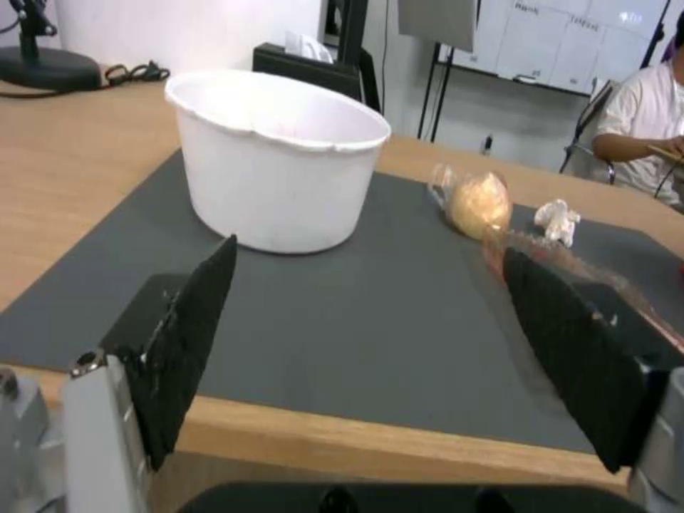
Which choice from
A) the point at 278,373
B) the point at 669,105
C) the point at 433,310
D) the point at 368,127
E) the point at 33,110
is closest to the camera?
the point at 278,373

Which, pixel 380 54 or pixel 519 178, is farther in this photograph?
pixel 380 54

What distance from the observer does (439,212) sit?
1.584ft

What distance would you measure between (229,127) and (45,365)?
0.542ft

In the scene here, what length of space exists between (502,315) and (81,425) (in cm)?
33.3

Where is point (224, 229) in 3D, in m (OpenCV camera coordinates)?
(-0.108, -0.020, 0.321)

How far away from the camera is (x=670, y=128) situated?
1.761 meters

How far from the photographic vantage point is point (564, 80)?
274.3cm

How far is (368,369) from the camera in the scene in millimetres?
250

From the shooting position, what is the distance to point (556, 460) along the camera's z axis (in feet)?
0.728

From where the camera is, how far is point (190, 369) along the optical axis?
0.095 m

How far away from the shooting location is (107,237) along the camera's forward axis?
0.979ft

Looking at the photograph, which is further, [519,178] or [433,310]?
[519,178]

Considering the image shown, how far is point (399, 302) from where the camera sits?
0.313m

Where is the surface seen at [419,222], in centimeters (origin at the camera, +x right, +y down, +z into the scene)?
(10.1, -3.4, 44.6)

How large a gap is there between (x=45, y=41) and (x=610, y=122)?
229.5 cm

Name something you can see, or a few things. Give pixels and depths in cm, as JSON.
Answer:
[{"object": "bowl", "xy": [278, 171], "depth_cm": 28.5}]

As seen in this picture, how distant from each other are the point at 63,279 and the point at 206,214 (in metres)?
0.116
